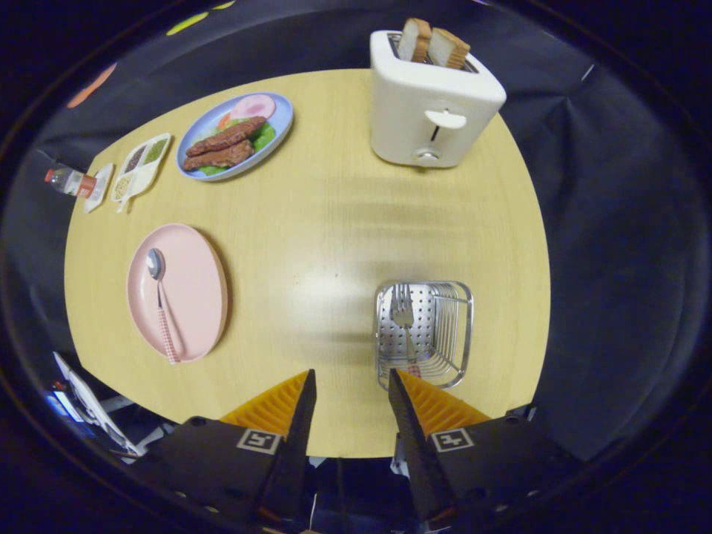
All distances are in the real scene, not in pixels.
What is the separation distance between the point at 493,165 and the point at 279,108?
0.362 metres

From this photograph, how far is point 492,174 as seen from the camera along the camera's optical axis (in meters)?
0.300

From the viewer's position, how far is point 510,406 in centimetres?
25.9

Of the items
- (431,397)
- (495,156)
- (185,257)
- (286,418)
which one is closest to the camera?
(286,418)

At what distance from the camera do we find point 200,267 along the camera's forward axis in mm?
278

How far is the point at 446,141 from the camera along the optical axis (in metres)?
0.217

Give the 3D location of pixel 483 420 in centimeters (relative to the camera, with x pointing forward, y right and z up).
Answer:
(7.2, 5.6, -7.7)

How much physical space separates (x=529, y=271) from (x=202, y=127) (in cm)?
61.1

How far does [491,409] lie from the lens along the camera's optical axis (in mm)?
260

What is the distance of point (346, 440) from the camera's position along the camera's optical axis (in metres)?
0.260

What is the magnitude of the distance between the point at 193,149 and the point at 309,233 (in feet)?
0.833

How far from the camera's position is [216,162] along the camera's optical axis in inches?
10.32

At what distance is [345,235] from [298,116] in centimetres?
25.5

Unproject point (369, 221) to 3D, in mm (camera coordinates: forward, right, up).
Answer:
(294, 17, 65)

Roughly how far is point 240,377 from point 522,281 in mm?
428

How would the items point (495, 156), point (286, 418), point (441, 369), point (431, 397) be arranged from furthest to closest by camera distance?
1. point (495, 156)
2. point (441, 369)
3. point (431, 397)
4. point (286, 418)

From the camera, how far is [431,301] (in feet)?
0.900

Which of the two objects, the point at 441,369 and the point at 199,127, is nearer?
the point at 441,369

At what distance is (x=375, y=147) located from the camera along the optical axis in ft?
0.903

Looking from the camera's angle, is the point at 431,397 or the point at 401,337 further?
the point at 401,337

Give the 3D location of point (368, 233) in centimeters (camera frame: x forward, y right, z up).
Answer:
(29.2, 1.5, 4.7)

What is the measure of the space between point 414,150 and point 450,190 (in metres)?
0.090
